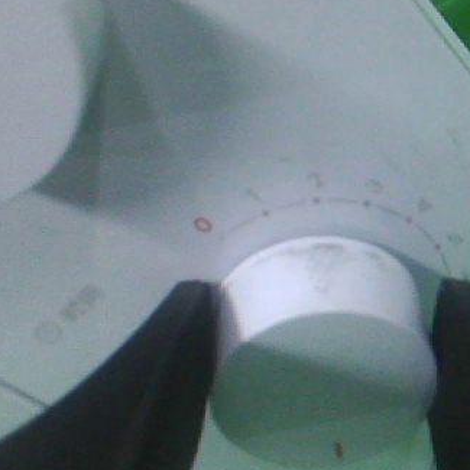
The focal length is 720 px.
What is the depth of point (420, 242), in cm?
12.0
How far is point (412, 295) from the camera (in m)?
0.112
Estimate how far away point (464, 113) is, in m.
0.110
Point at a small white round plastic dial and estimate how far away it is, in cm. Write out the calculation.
Position in the image: (315, 368)
Edges: (316, 464), (337, 237)
Apparent span = √((337 - 316)² + (464 - 237)²) = 228 px
Real span ≈ 3.6 cm
Depth = focal length · real span / apparent span = 720 · 3.6 / 228 = 11.4 cm
